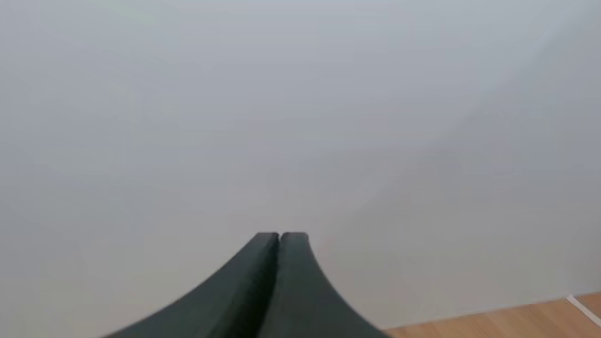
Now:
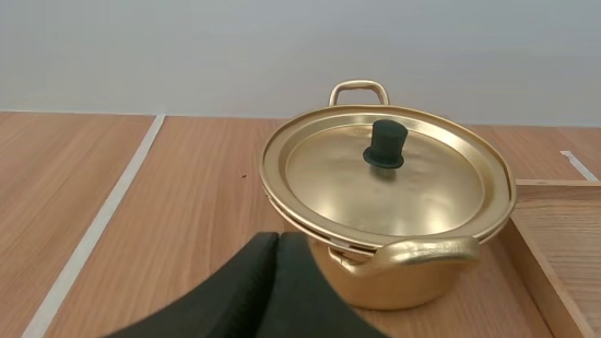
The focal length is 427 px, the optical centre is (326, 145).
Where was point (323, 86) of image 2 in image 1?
hidden
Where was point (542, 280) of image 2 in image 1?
out of view
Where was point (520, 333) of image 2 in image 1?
out of view
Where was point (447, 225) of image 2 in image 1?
out of view
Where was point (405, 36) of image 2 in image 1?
[351, 271]
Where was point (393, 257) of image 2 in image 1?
out of view
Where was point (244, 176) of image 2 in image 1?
out of view
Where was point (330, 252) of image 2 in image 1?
out of view
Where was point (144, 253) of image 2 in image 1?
out of view
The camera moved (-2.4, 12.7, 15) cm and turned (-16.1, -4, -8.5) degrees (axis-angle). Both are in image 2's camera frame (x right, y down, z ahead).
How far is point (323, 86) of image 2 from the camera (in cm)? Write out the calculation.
Match in image 1: hidden, so can't triangulate
Depth by eye: about 47.5 cm
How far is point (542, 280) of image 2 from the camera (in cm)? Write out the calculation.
Match in image 1: out of view, so can't triangulate
Depth by eye: about 27.7 cm
